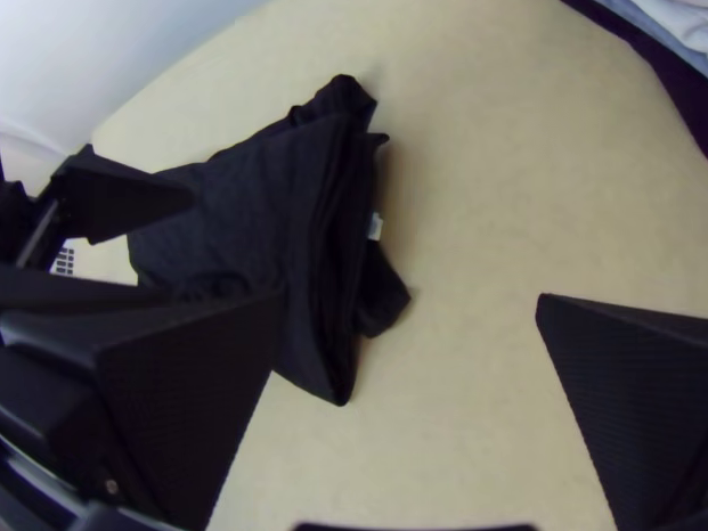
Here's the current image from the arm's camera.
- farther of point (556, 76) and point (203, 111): Point (203, 111).
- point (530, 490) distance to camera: 200 mm.
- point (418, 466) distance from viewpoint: 243 mm.
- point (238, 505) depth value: 349 mm.
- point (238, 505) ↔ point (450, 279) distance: 332 mm.
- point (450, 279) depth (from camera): 240 mm.
